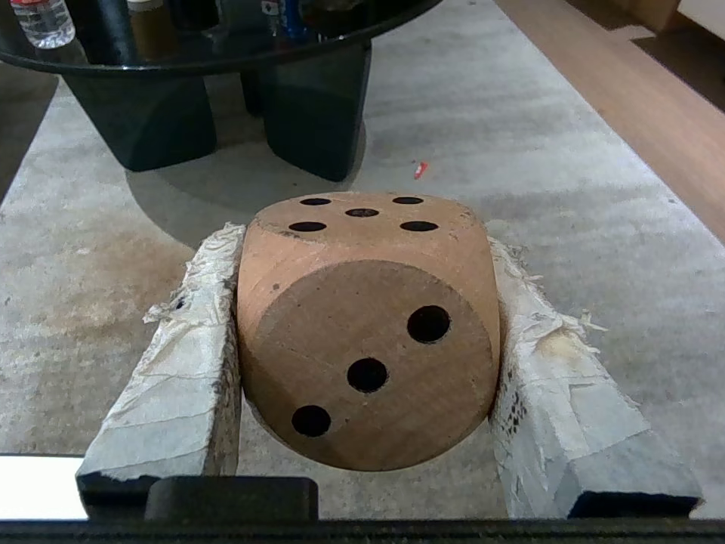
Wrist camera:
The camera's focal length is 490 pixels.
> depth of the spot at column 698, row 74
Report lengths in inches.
About 58.7 in.
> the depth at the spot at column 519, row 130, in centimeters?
About 129.6 cm.
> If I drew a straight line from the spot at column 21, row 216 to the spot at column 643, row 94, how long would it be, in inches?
About 65.0 in.
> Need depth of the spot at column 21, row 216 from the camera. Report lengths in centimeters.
About 105.3 cm.
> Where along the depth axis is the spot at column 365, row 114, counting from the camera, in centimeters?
About 133.8 cm.
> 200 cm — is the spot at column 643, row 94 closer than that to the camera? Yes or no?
Yes.
